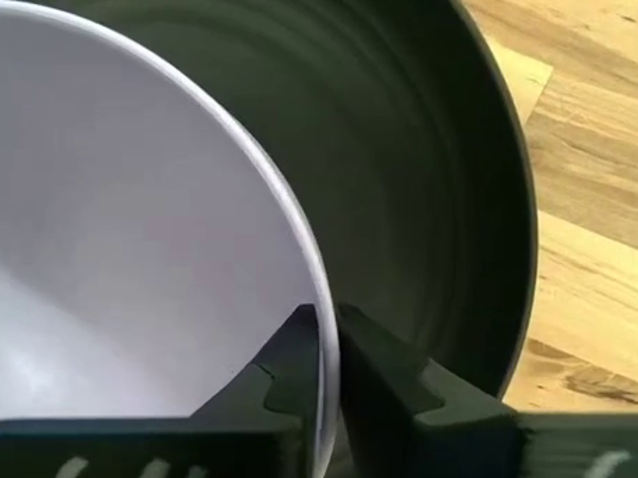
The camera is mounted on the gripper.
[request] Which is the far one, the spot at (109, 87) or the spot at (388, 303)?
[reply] The spot at (388, 303).
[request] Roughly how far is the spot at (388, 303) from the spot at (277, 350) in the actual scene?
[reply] 97 mm.
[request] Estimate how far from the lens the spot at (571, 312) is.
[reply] 172 mm.
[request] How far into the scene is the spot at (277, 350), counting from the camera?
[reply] 78 mm.
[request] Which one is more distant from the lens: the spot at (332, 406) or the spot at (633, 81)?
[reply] The spot at (633, 81).
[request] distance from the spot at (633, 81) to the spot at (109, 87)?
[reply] 159 mm.
